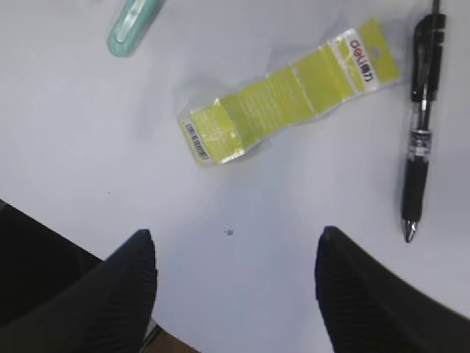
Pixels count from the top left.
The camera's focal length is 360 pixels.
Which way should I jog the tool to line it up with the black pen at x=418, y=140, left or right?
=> right
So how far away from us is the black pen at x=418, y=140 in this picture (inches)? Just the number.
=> 8.6
